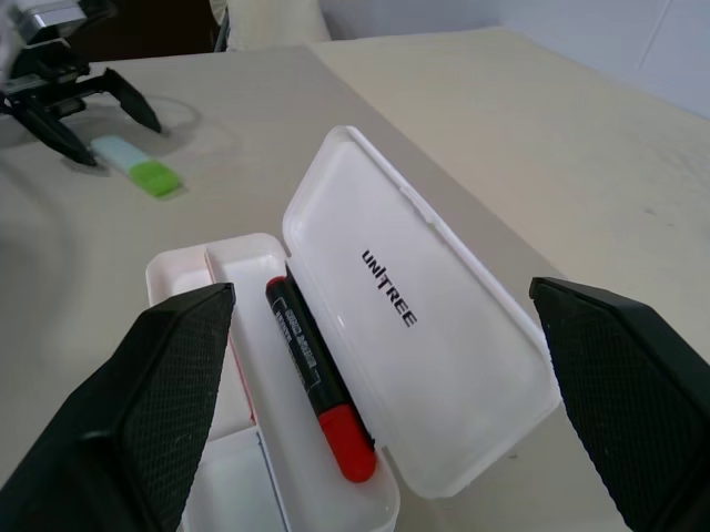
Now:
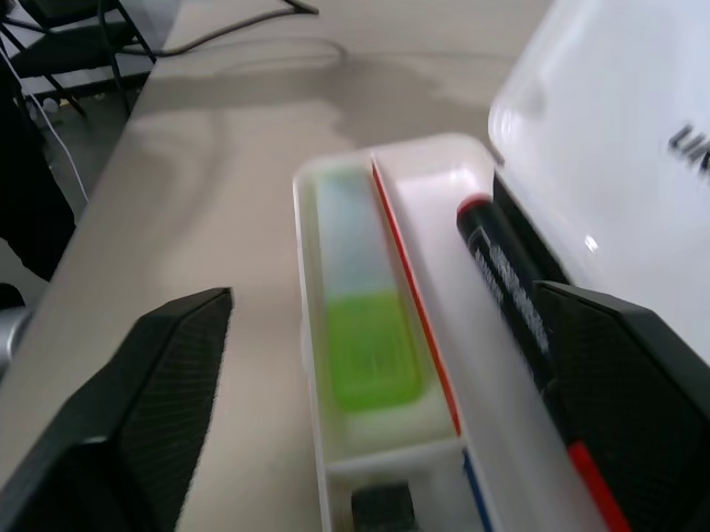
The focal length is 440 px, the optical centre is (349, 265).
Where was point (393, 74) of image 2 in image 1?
[223, 174]
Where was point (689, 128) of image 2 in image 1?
[368, 251]
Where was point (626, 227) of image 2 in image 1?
[344, 299]
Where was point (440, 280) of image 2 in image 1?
[251, 332]
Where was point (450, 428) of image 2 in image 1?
[249, 421]
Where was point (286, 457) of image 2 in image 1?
hidden
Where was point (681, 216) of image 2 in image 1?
[362, 295]
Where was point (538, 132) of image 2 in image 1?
[308, 238]
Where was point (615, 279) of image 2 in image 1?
[340, 327]
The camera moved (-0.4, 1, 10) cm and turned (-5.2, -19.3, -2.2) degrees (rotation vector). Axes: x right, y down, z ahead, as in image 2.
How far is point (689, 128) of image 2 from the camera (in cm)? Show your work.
In image 1: (368, 251)
Lens distortion: small
With the camera's turn undone = (368, 251) rotated by (5.2, 19.3, 2.2) degrees = (527, 212)
Disparity in x = 527 - 689 = -162 px
Pixels from centre = 527 - 349 = 178 px
Depth = (focal length * move right - pixels from centre * move ahead) / disparity = (440 * (-0.4) - 178 * 10) / (-162) = (-176 - 1780) / (-162) = -1956 / (-162) = 12.1 cm
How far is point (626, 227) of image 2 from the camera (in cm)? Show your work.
In image 1: (344, 299)
Lens distortion: small
With the camera's turn undone = (344, 299) rotated by (5.2, 19.3, 2.2) degrees = (497, 262)
Disparity in x = 497 - 626 = -129 px
Pixels from centre = 497 - 349 = 148 px
Depth = (focal length * move right - pixels from centre * move ahead) / disparity = (440 * (-0.4) - 148 * 10) / (-129) = (-176 - 1480) / (-129) = -1656 / (-129) = 12.8 cm
